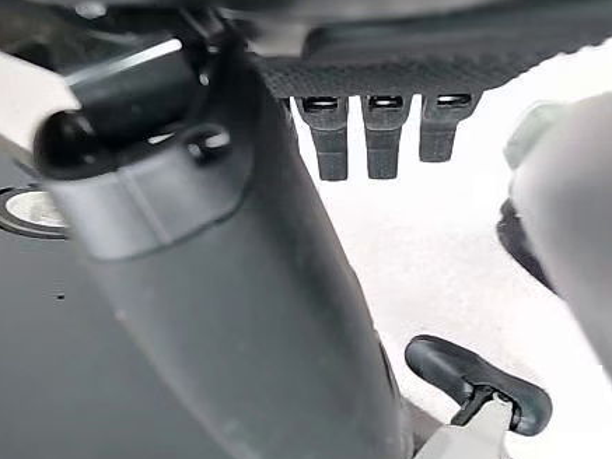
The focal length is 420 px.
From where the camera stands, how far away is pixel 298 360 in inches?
2.41

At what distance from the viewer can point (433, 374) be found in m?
0.579

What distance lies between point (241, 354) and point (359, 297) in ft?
0.073

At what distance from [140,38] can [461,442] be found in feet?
1.597

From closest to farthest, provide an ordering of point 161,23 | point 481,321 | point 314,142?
point 161,23
point 314,142
point 481,321

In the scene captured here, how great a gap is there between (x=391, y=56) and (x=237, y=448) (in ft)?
0.211

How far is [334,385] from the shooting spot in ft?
0.214

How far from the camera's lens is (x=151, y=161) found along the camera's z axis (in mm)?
48

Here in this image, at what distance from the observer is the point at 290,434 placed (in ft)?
0.218

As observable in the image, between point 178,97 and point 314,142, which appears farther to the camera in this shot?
point 314,142

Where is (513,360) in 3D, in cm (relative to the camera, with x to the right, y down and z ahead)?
(27.2, 17.2, 54.2)

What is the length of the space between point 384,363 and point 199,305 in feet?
0.122

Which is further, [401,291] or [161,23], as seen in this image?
[401,291]

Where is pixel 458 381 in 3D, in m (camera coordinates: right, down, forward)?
(0.205, 0.204, 0.559)

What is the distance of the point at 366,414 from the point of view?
0.231ft

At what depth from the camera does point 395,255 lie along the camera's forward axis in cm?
59.2

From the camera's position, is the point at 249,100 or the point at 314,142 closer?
the point at 249,100

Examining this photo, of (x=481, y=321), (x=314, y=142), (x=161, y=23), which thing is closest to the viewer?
(x=161, y=23)

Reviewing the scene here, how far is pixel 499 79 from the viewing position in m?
0.086

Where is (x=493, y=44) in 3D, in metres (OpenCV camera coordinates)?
(0.025, -0.025, 0.054)

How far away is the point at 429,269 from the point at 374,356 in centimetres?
52.8

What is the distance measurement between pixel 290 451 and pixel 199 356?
0.079ft

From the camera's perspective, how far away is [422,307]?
1.928 ft
